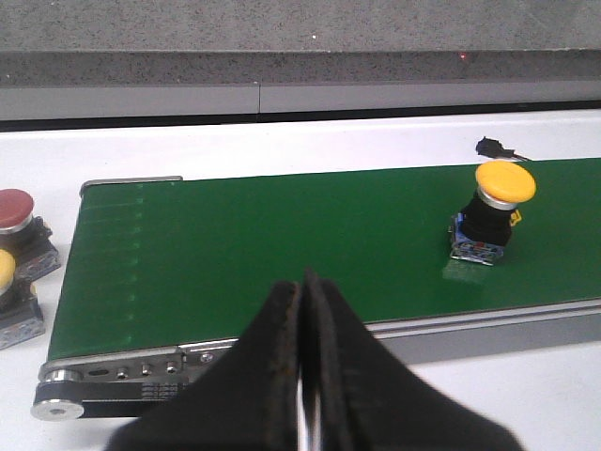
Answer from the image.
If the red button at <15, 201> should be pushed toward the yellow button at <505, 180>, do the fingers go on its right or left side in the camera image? left
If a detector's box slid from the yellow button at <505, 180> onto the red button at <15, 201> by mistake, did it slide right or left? left
